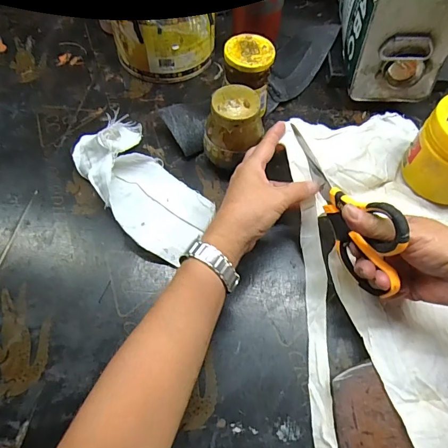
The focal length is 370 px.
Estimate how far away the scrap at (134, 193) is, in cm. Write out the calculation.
Edges: (82, 136), (188, 248)
Physical size parallel to the image plane ≈ 18.0 cm
Size in the image = √((188 - 82)² + (248 - 136)²) = 154 px
Distance = focal length × physical size / size in the image = 370 × 18.0 / 154 = 43.2 cm
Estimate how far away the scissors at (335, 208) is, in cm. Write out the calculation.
Edges: (291, 125), (393, 296)
Physical size parallel to the image plane ≈ 19.5 cm
Size in the image = √((393 - 291)² + (296 - 125)²) = 199 px
Distance = focal length × physical size / size in the image = 370 × 19.5 / 199 = 36.3 cm
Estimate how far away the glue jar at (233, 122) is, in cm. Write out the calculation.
Edges: (231, 84), (231, 170)
Physical size parallel to the image plane ≈ 10.2 cm
Size in the image = 170 - 84 = 86 px
Distance = focal length × physical size / size in the image = 370 × 10.2 / 86 = 43.9 cm
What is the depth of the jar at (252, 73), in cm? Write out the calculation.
Edges: (274, 45), (261, 116)
Physical size parallel to the image plane ≈ 9.2 cm
Size in the image = √((274 - 261)² + (116 - 45)²) = 72 px
Distance = focal length × physical size / size in the image = 370 × 9.2 / 72 = 47.3 cm
